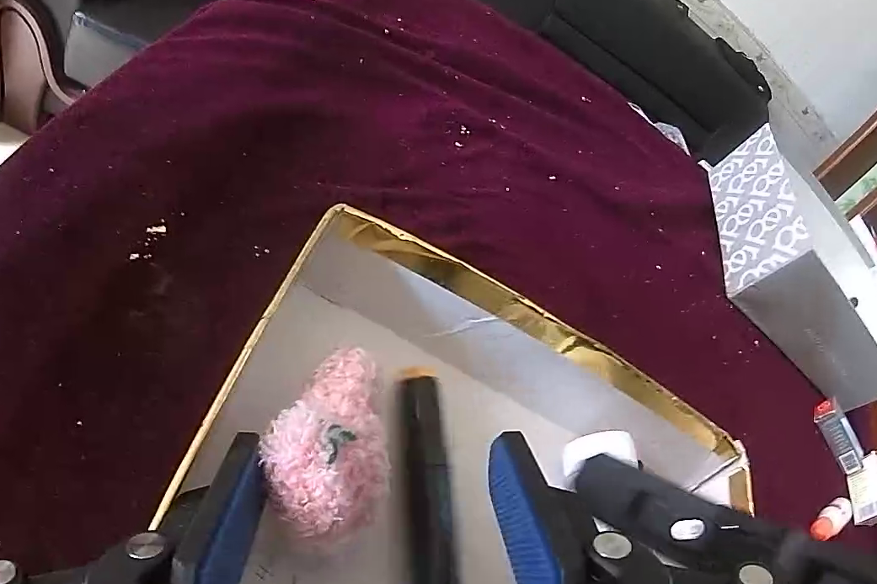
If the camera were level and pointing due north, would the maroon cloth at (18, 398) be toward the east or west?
West.
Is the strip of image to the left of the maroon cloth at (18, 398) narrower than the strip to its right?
Yes.
